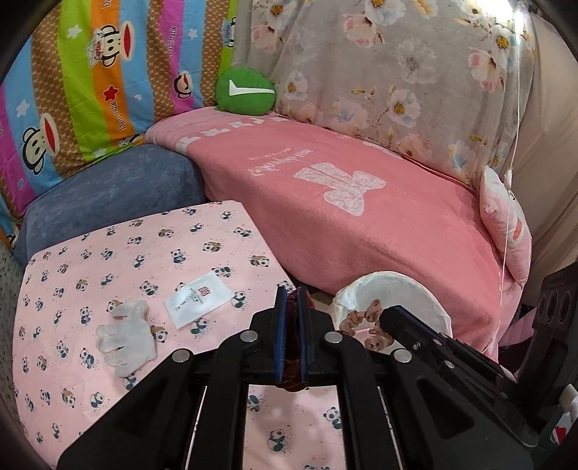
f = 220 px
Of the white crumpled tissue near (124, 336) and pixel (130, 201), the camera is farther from pixel (130, 201).
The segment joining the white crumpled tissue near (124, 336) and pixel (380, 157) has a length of 991 mm.
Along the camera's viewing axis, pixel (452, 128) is 685 mm out.
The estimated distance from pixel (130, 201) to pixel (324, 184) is 590 mm.
